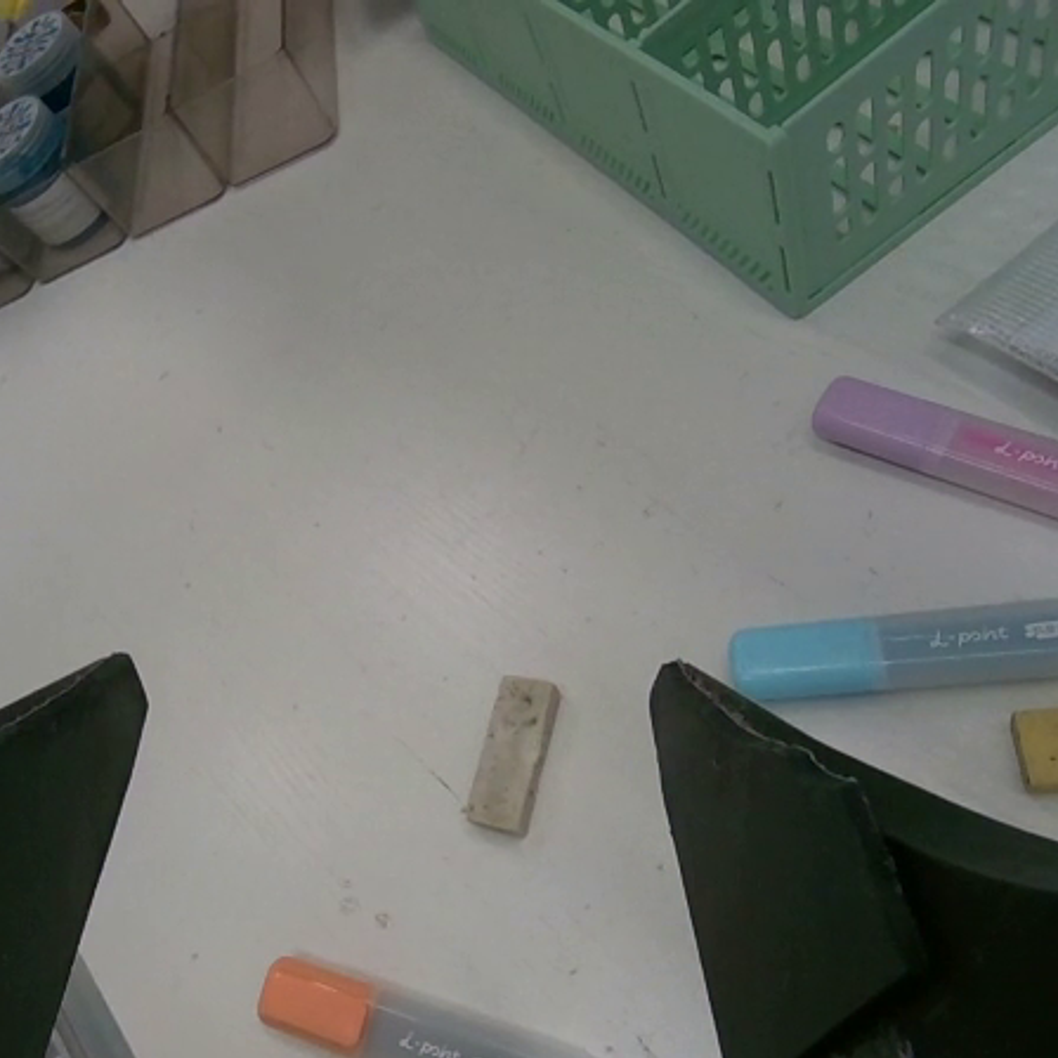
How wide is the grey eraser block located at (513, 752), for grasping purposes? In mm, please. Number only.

22

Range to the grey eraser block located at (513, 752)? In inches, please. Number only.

12.8

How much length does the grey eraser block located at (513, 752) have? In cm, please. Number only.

5.5

